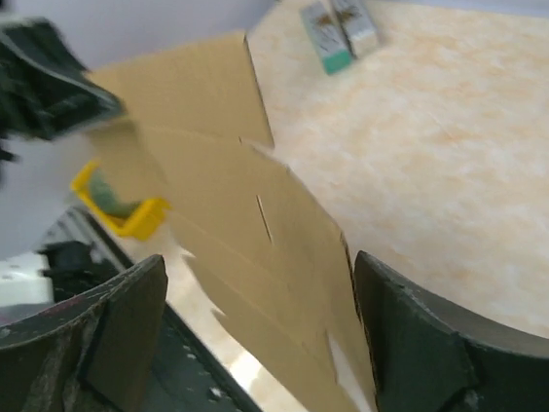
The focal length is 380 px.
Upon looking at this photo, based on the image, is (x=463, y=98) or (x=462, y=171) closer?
(x=462, y=171)

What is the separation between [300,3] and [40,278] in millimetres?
779

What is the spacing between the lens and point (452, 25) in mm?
653

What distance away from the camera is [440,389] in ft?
0.255

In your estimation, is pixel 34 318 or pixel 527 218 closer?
pixel 34 318

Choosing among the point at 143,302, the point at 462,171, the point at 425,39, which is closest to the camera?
the point at 143,302

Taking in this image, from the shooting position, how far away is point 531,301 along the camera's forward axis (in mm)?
407

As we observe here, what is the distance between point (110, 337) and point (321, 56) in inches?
27.07

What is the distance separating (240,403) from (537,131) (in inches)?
20.57

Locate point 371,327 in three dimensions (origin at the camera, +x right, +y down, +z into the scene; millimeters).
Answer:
(32, 41, 127)

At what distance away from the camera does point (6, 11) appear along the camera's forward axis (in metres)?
0.336

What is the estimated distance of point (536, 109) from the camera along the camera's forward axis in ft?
1.687

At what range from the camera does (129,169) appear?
37.2cm

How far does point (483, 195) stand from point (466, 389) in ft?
1.575

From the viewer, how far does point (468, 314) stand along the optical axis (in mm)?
91

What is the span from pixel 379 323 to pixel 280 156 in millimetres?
562

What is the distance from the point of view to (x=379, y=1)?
768 mm

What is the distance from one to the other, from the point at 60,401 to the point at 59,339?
12 millimetres

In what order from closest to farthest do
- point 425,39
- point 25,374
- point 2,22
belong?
point 25,374 → point 2,22 → point 425,39

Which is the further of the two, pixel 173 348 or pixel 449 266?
pixel 173 348

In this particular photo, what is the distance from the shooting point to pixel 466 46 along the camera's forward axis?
61.7 cm

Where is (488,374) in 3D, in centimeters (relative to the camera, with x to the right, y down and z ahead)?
(3.5, 2.7, 6.2)

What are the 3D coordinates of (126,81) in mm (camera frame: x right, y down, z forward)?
(-117, -98, 298)
